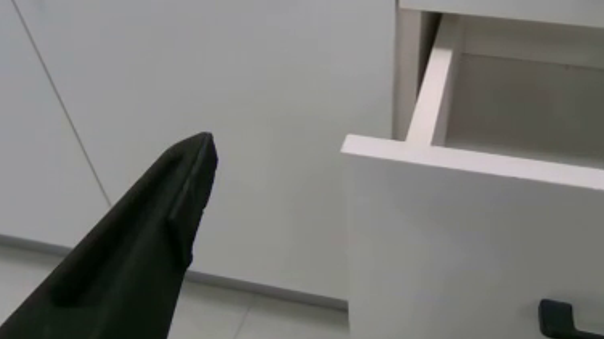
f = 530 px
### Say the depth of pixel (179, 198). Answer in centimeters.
approximately 11.3 centimeters

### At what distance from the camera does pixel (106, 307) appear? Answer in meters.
approximately 0.085 meters

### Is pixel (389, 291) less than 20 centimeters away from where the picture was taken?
no

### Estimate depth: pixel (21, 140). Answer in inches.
approximately 27.9 inches

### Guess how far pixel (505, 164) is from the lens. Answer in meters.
approximately 0.283 meters

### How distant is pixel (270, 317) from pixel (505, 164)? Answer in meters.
approximately 0.576 meters

